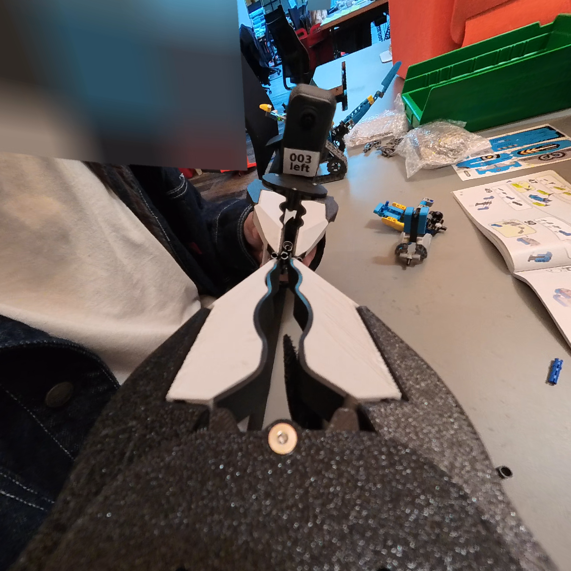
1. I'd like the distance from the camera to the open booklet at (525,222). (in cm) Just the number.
29.6
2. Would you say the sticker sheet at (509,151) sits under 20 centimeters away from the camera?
no
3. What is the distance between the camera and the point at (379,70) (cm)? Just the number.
100.8
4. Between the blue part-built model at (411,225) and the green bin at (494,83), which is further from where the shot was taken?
green bin
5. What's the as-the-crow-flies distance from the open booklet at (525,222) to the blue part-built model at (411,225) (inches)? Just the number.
5.5
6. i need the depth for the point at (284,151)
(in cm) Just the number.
26.1
